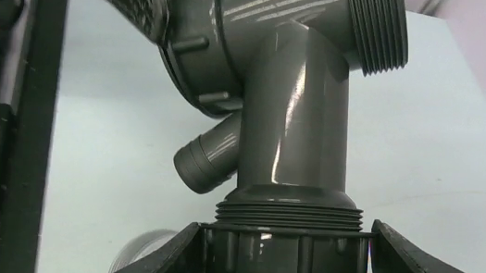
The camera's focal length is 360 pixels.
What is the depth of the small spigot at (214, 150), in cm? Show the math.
Real size ≈ 2.2 cm
Endpoints: (204, 134), (231, 175)
Apparent size = √((231 − 204)² + (175 − 134)²) = 49 px
Distance = focal length × real size / apparent size = 360 × 2.2 / 49 = 16.2 cm
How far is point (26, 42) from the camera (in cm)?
42.2
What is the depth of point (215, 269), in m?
0.131
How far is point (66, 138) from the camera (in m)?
0.385
